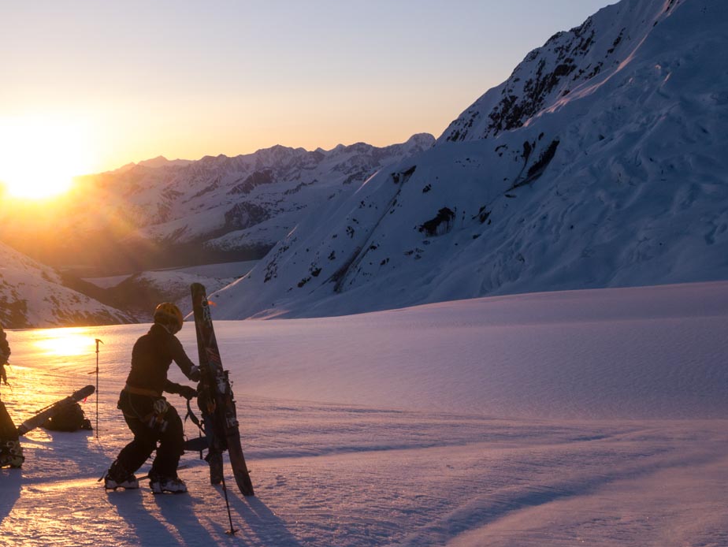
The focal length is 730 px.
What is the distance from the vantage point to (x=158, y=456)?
22.4ft

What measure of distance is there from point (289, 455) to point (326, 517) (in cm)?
273

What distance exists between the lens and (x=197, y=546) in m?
5.28

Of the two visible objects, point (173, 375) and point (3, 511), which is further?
point (173, 375)

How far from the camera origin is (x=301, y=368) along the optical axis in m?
19.1

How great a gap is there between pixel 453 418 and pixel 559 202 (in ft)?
146

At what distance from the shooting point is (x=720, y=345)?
17215mm

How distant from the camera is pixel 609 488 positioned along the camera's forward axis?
25.0ft

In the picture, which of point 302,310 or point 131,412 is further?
point 302,310

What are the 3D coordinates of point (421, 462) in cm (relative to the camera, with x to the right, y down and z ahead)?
(66, 220, 857)

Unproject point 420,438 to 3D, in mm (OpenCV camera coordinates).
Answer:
(769, 2311, 10292)

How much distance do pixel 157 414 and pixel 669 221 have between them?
44864 millimetres

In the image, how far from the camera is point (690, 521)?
6.36m

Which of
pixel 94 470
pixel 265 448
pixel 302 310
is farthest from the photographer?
pixel 302 310

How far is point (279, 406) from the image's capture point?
13.3 meters

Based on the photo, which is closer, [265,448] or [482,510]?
[482,510]

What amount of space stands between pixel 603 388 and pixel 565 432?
13.4 ft

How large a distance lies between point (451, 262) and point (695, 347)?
45.1 m

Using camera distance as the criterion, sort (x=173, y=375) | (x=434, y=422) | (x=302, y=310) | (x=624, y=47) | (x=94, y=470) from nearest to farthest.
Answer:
(x=94, y=470)
(x=434, y=422)
(x=173, y=375)
(x=302, y=310)
(x=624, y=47)

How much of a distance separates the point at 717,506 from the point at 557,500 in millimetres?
1347

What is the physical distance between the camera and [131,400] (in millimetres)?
6599

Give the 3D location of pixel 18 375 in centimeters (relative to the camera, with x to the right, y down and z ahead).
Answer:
(-787, 232, 1584)

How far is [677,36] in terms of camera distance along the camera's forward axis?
66.4m
